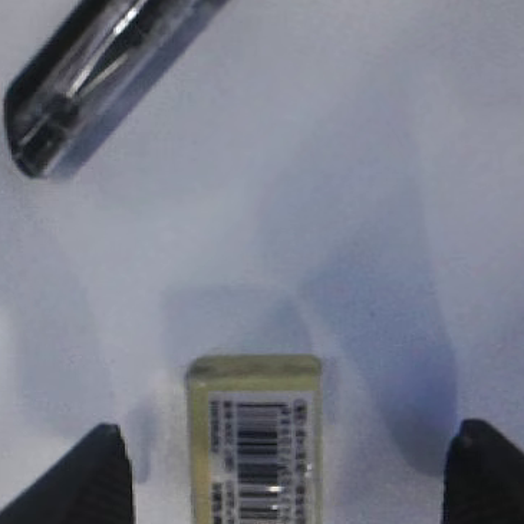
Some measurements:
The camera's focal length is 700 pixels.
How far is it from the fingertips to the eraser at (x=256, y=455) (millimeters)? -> 8 mm
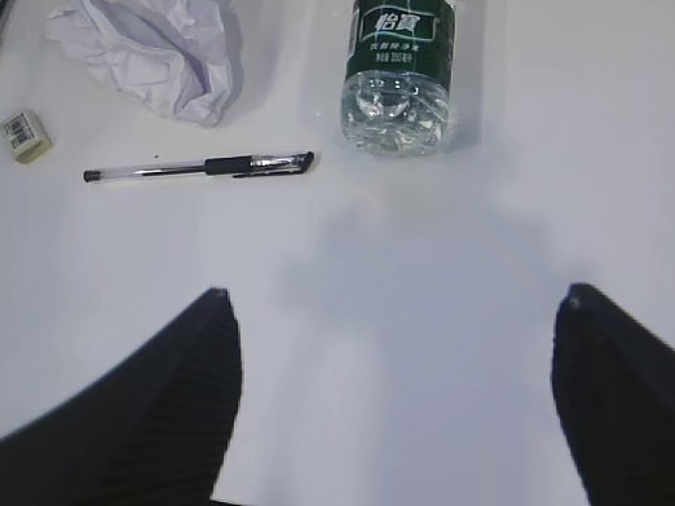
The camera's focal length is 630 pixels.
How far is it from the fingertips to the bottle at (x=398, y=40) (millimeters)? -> 239 mm
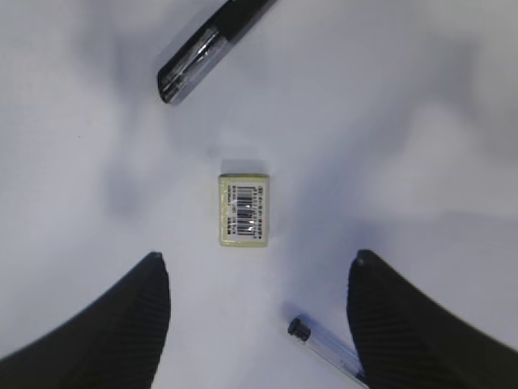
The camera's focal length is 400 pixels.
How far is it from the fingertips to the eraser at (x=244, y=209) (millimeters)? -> 54 mm
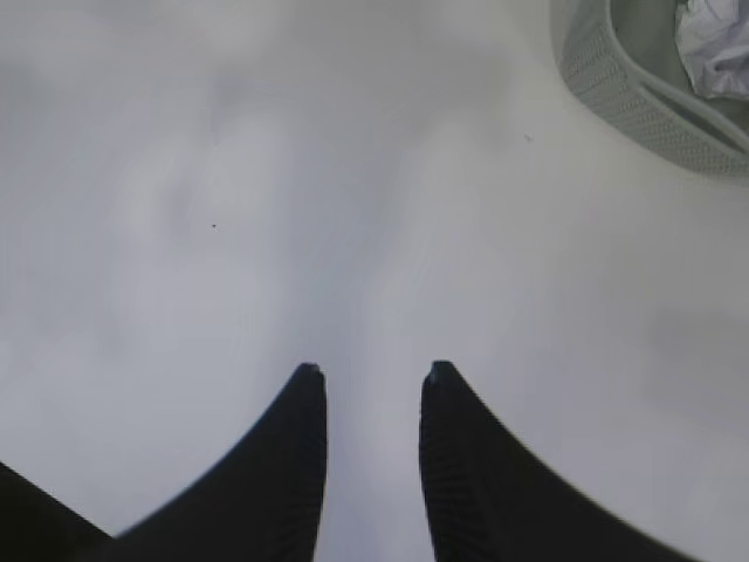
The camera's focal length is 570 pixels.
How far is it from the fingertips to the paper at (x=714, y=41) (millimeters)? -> 324 mm
